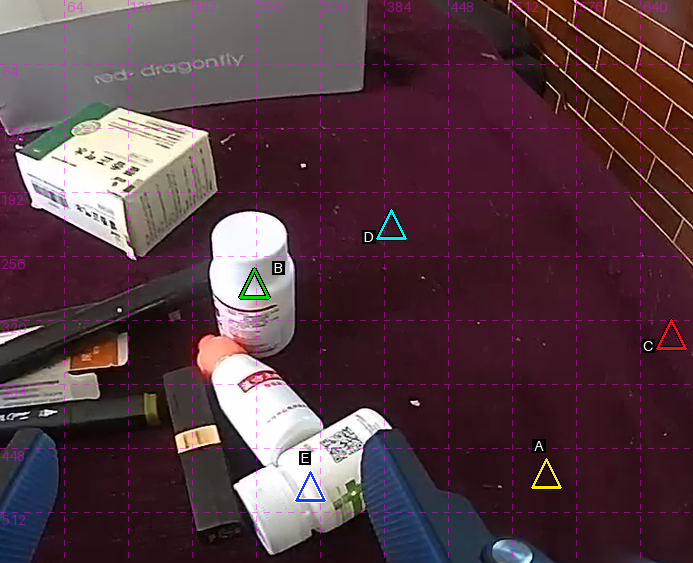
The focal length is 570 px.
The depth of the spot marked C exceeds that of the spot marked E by ninety millimetres.
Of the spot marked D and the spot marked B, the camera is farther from the spot marked D.
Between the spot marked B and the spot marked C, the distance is two hundred twenty-one millimetres.
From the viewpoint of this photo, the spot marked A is two hundred eighteen millimetres away.
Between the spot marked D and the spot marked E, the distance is one hundred seventy-five millimetres.
